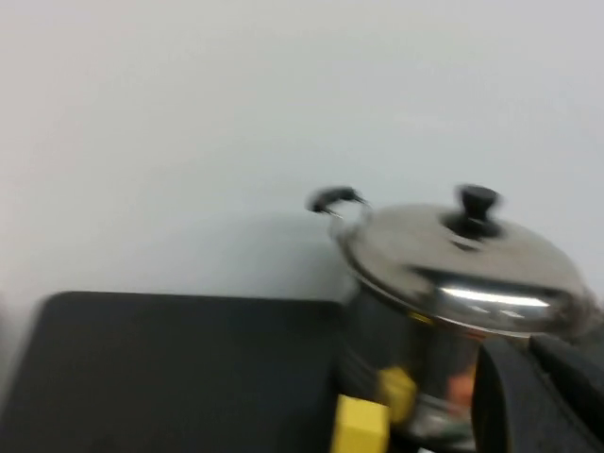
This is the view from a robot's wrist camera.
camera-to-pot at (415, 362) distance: 0.477 m
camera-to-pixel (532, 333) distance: 0.451 m
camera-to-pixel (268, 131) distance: 0.625 m
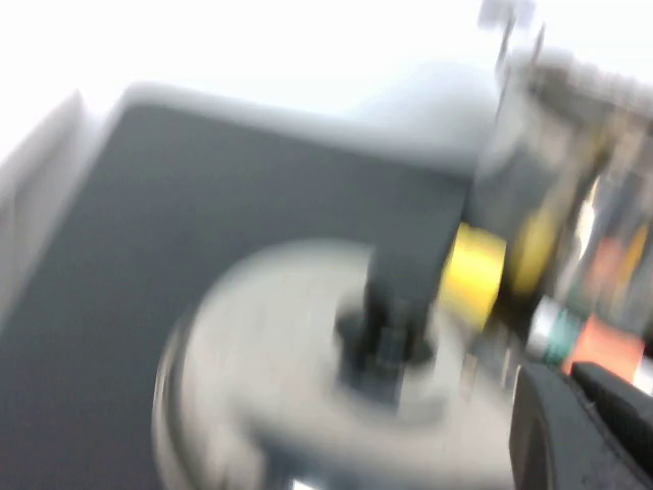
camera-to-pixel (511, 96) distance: 0.466 m
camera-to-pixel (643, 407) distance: 0.094 m
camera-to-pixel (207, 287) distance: 0.405 m
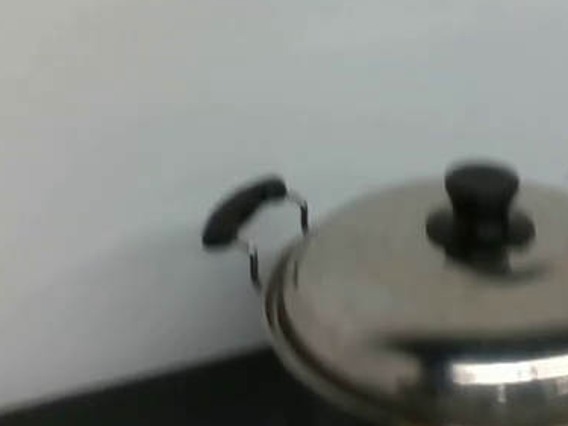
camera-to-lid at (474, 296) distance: 0.463 m
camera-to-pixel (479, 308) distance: 0.455 m
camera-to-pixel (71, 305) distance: 0.625 m
